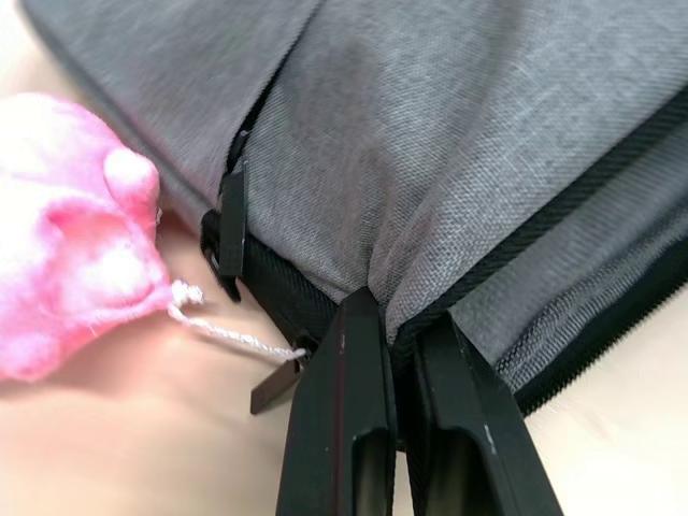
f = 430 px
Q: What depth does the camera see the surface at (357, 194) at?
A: about 0.095 m
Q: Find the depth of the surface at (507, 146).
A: about 0.067 m
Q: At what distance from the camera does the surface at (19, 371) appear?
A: about 0.109 m
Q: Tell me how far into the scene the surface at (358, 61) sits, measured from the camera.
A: about 0.097 m
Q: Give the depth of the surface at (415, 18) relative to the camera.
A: about 0.092 m
